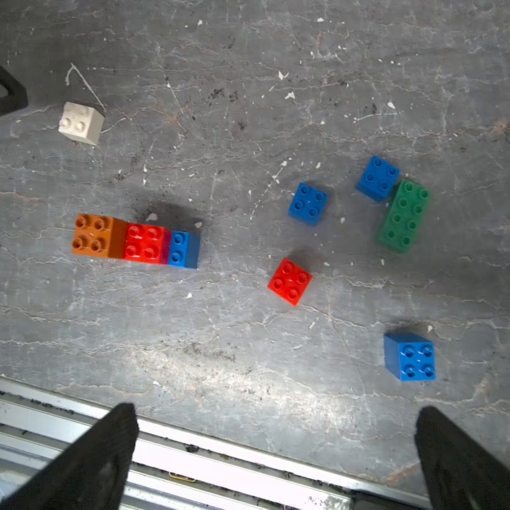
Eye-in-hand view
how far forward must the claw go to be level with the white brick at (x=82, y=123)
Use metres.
Close to 0.263 metres.
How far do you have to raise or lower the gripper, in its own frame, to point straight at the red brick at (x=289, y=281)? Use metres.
You'd move 0.051 metres down.
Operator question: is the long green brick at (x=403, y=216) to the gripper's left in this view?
No.
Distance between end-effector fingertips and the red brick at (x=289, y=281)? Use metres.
Roughly 0.173 metres.
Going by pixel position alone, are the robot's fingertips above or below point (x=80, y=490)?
The robot's fingertips appear above point (x=80, y=490) in the image.
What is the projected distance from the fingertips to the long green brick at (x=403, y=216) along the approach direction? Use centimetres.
Approx. 21.2 centimetres.
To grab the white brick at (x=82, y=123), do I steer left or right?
I'm going with left.
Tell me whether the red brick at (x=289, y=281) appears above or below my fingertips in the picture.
The red brick at (x=289, y=281) appears above the fingertips in the picture.
